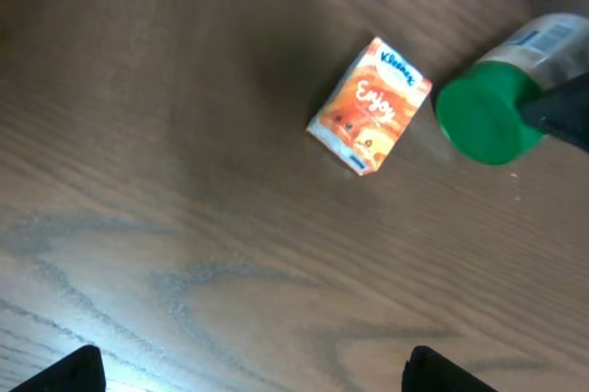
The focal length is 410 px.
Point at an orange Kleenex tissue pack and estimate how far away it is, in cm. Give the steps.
Pixel: (358, 125)
Edges: (338, 154), (406, 61)
Apparent size = √((406 - 338)² + (154 - 61)²) = 115 px
Actual size ≈ 7.4 cm
Depth = focal length · actual size / apparent size = 410 · 7.4 / 115 = 26.4 cm
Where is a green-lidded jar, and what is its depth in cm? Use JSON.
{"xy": [558, 48], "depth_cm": 24.1}
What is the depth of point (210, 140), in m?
0.266
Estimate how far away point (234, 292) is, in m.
0.265
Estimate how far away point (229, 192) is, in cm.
26.7
